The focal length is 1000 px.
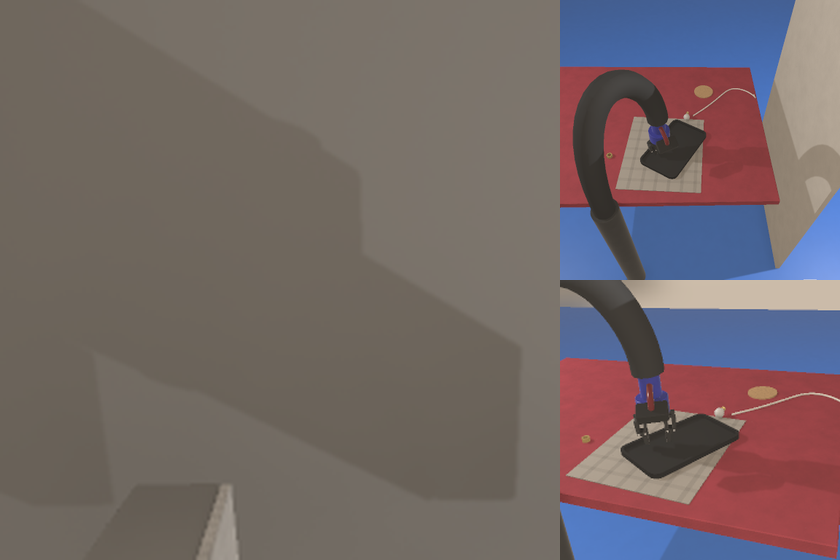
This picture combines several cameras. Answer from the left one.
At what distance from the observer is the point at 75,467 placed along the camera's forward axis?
127 mm

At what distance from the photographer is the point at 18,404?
12.5 centimetres

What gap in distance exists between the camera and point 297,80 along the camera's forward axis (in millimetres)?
110

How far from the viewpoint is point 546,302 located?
0.373 ft

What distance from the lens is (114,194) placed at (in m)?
0.116

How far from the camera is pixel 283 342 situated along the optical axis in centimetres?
11.9

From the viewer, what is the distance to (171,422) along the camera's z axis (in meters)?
0.124

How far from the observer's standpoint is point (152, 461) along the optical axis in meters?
0.126

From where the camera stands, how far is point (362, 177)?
11.2 centimetres
